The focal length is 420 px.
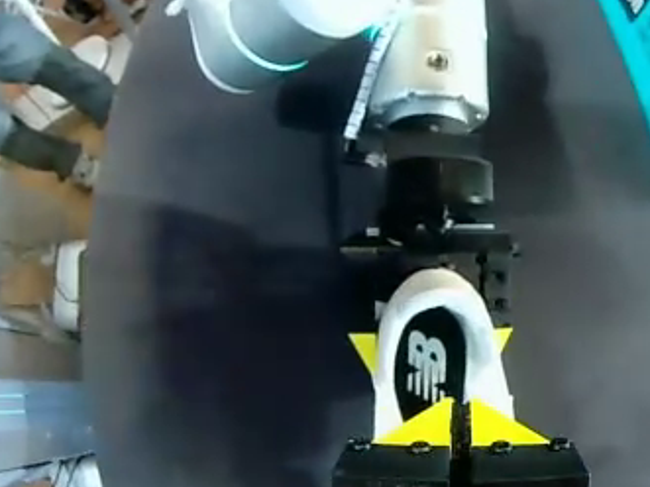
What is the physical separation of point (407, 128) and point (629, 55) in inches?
13.11

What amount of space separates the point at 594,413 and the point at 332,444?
233 mm

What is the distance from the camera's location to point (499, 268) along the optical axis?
0.286m

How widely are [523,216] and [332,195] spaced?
0.177m

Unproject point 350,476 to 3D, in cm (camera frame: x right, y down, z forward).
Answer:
(0.2, 4.6, 7.3)

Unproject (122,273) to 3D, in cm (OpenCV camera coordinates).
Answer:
(-21.6, 2.9, 39.6)

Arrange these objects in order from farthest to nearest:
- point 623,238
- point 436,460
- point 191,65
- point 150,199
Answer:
point 191,65 → point 150,199 → point 623,238 → point 436,460

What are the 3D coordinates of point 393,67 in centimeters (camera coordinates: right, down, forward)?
(4.4, -12.9, 28.4)

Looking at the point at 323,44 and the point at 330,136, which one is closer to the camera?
the point at 323,44

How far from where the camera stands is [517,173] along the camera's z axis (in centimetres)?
35.7

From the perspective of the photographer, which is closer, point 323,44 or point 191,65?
point 323,44

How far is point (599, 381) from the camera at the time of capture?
0.958ft

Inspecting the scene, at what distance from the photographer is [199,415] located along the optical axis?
34.7cm

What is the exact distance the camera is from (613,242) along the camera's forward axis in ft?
1.058

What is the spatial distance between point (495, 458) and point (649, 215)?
0.388m

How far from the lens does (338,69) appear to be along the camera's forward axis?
16.54 inches

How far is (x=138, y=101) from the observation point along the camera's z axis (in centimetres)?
45.7

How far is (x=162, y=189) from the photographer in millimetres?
413

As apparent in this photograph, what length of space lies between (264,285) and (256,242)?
1.59 inches

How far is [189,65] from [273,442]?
0.418m

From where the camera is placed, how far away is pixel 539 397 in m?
0.300

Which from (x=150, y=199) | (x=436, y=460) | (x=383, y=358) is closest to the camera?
(x=436, y=460)

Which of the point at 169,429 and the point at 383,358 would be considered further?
the point at 169,429
